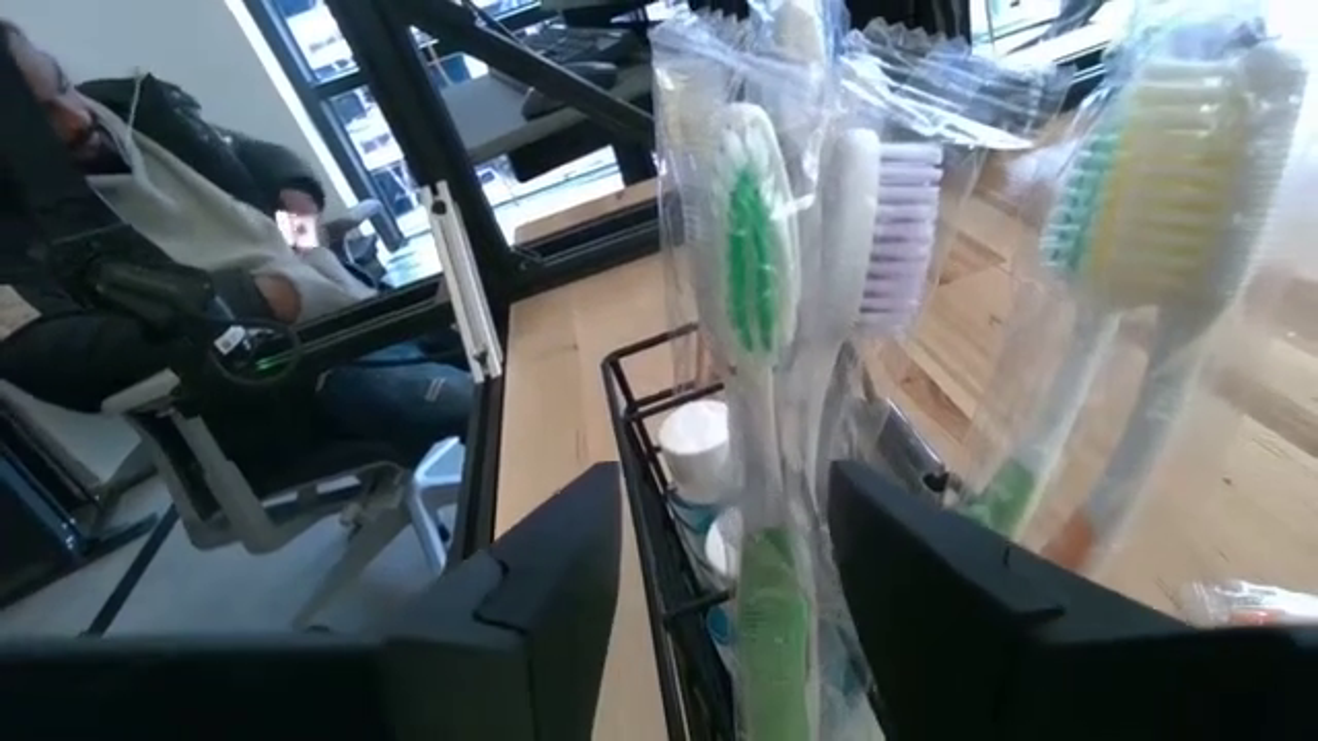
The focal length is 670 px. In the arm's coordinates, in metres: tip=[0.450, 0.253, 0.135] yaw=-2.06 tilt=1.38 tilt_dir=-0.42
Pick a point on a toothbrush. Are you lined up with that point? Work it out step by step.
Toothbrush: at (1269, 75)
Where the gripper would land, going straight down: (754, 523)
Offset right in the picture ≈ 0.073 m
Offset up in the picture ≈ -0.003 m
Picture right, in the arm's axes = (cos(yaw), sin(yaw)) = (cos(-2.06), sin(-2.06)) = (-0.470, -0.883)
Picture up, in the arm's axes = (-sin(yaw), cos(yaw)) = (0.883, -0.470)
Move = offset right * picture right + offset up * picture up = 0.073 * (-0.470, -0.883) + (-0.003) * (0.883, -0.470) = (-0.037, -0.063) m
Goal = tip + move = (0.450, 0.253) + (-0.037, -0.063) = (0.413, 0.190) m
Distance to move = sqrt((-0.037)^2 + (-0.063)^2) = 0.073 m
Lined up (within 0.02 m)? 0.073 >= 0.02, so no
